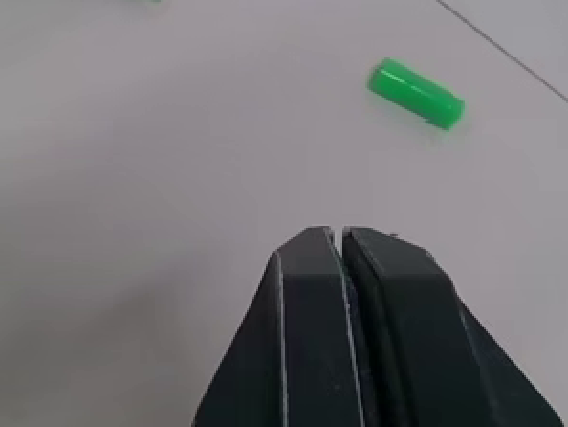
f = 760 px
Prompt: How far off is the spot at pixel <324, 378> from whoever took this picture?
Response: 6.6 cm

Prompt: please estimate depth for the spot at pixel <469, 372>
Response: 6.7 cm

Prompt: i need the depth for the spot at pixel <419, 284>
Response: 7.6 cm

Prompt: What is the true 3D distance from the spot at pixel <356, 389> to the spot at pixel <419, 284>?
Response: 1.5 cm

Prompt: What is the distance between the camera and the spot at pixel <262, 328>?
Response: 7.5 cm

